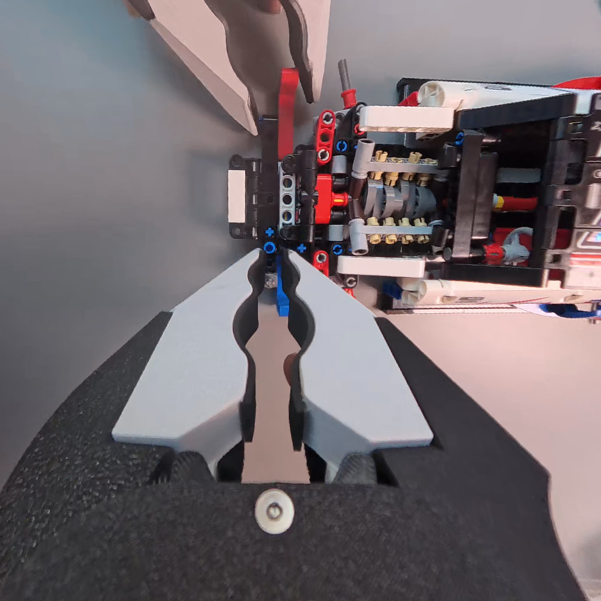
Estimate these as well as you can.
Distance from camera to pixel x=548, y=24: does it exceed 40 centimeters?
no
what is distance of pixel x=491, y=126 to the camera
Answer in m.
Maybe 0.135 meters.
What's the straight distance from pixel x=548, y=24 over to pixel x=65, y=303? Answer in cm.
Approximately 30.5 centimeters.
